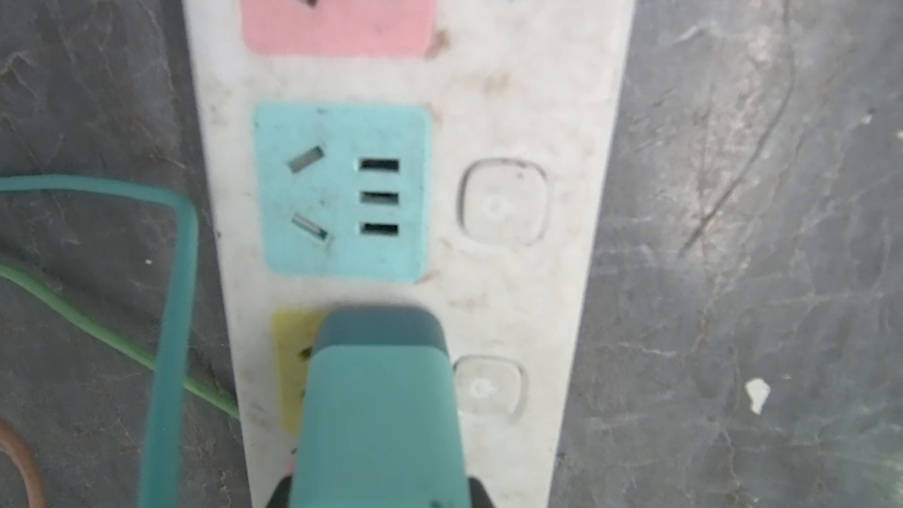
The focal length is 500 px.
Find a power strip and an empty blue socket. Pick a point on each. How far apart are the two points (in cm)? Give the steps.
Power strip: pixel (562, 106), depth ~ 8.8 cm
Empty blue socket: pixel (341, 192), depth ~ 9.8 cm
Difference across the image ~ 4.2 cm
Depth difference = 9.8 - 8.8 = 1.0 cm
Distance = sqrt(difference across the image**2 + depth difference**2) = sqrt(4.2**2 + 1.0**2) = 4.3 cm
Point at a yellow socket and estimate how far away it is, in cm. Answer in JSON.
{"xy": [289, 371], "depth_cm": 11.6}
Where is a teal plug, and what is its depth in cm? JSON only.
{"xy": [380, 424], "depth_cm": 7.8}
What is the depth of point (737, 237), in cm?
12.4
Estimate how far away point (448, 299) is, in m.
0.105
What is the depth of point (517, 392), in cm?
11.1
